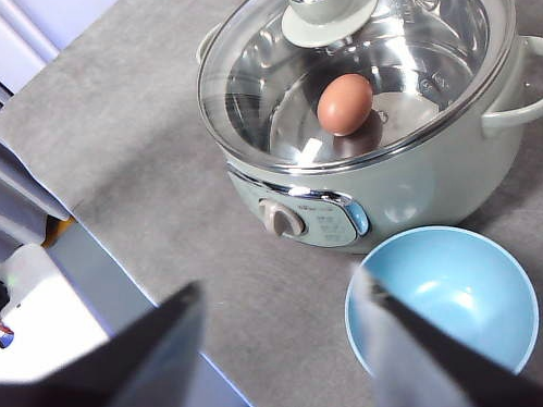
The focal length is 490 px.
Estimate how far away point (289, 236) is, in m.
0.385
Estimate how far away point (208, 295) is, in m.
0.455
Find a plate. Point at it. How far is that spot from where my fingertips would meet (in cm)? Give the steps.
Where the fingertips would meet: pixel (283, 290), depth ≈ 13.4 cm
Plate: pixel (441, 299), depth ≈ 36.8 cm
Ahead = object depth − fingertip depth = 36.8 − 13.4 = 23.4 cm
Right of the fingertips ≈ 11.8 cm
Down from the fingertips ≈ 5.2 cm
Straight-line distance = √(ahead² + right² + down²) = √(23.4² + 11.8² + 5.2²) = 26.7 cm
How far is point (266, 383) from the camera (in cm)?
39.0
